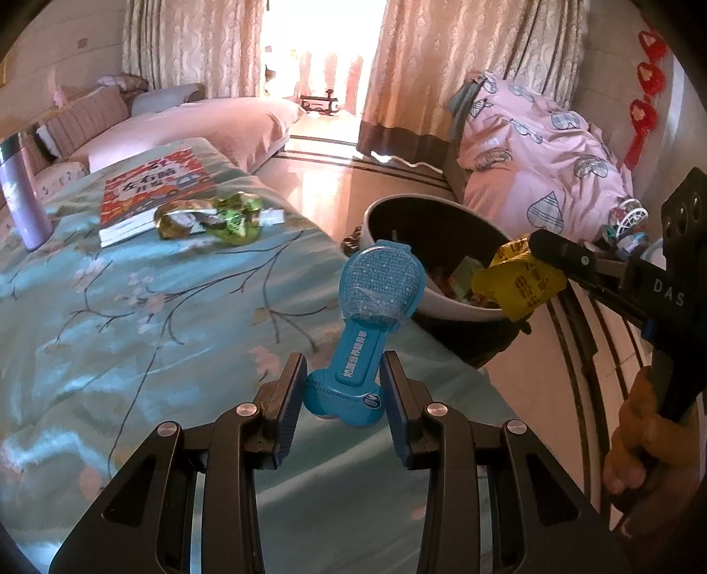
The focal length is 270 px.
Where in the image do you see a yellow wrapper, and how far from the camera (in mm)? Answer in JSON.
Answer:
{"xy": [517, 278], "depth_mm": 146}

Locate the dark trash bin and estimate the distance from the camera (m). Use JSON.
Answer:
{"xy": [424, 216], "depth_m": 0.350}

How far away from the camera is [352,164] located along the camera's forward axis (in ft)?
5.418

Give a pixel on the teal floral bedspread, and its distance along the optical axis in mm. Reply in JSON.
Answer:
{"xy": [133, 309], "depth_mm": 197}

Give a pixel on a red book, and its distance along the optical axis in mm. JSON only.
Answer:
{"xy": [150, 194], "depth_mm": 269}

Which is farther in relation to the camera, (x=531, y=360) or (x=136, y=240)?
(x=531, y=360)

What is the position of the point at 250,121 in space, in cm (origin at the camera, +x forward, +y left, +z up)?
(108.9, 43.5, 82.1)

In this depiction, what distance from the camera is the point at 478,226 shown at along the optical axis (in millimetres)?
330

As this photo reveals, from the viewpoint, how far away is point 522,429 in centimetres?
6.2

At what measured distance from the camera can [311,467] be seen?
138 millimetres

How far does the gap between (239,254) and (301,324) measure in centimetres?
10.2

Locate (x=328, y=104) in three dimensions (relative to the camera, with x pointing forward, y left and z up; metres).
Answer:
(2.630, 0.138, 2.147)

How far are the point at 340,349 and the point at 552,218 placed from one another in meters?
1.213

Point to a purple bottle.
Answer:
[22,198]

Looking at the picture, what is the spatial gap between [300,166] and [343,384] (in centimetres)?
164.7

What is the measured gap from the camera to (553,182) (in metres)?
0.825

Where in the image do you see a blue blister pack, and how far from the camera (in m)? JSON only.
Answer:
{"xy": [371, 309], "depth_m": 0.128}

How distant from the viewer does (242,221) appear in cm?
27.2

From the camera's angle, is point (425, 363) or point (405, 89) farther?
point (405, 89)

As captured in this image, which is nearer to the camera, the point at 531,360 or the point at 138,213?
the point at 138,213

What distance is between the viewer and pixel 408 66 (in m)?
1.279

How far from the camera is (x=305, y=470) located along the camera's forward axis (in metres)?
0.136

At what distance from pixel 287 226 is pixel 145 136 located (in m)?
1.251
